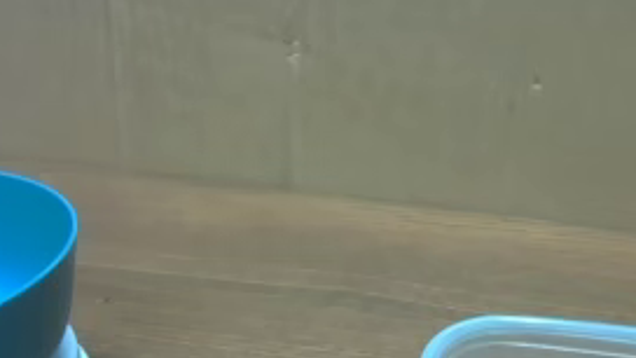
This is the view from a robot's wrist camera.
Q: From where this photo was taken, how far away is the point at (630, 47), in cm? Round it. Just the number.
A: 54
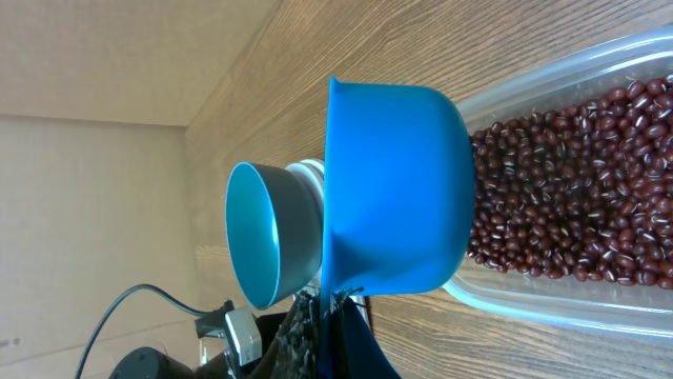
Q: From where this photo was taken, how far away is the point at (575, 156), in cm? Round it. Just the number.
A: 18
